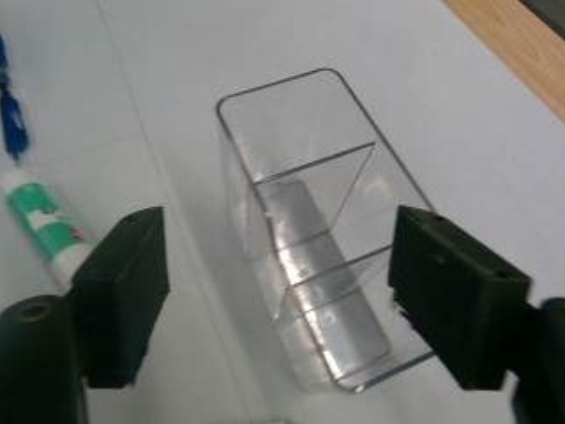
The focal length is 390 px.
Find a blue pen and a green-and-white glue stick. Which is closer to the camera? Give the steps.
Blue pen: at (13, 124), depth: about 28.0 cm
Green-and-white glue stick: at (57, 237), depth: about 22.2 cm
Compare the depths: 22.2 < 28.0
Closer: green-and-white glue stick
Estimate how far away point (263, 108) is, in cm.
18.7
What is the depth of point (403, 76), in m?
0.312
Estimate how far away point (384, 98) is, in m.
0.302
